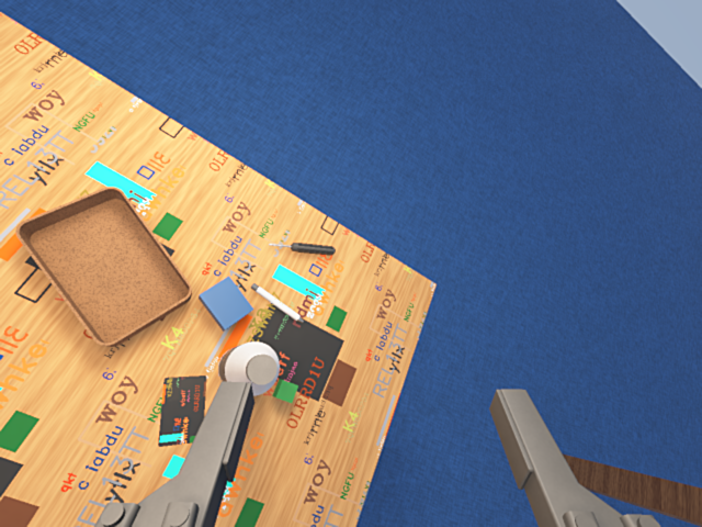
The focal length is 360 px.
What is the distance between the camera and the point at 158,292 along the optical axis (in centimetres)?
50.4

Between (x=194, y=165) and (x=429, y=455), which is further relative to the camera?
(x=429, y=455)

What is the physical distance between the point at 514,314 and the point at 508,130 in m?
1.20

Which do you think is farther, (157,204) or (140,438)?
(157,204)

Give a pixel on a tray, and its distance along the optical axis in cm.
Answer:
(105, 265), 48.7 cm

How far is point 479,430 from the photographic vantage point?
1652 millimetres

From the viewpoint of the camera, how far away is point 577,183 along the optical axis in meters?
2.45

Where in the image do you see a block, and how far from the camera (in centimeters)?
(225,303), 50.8 centimeters

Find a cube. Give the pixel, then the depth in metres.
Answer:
[285, 391], 0.519 metres

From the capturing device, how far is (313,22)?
72.84 inches

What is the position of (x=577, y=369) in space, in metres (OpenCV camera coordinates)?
(1.276, 0.596, 2.009)

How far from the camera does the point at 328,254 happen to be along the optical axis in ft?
2.03

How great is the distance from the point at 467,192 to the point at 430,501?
1511 mm

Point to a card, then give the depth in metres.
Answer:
[181,410], 0.483 metres

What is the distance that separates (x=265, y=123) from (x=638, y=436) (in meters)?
2.67

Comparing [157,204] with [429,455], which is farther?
[429,455]

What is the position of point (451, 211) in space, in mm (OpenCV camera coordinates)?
(539, -280, 1917)

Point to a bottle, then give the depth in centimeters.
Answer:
(255, 369), 36.0 centimeters

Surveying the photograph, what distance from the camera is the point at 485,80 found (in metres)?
2.32

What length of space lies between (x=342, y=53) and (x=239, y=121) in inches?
29.12

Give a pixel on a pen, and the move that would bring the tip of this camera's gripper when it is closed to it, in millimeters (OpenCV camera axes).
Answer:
(276, 302), offset (-124, 17, 441)

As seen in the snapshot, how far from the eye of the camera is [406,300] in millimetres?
671

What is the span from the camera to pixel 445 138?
203.7 cm
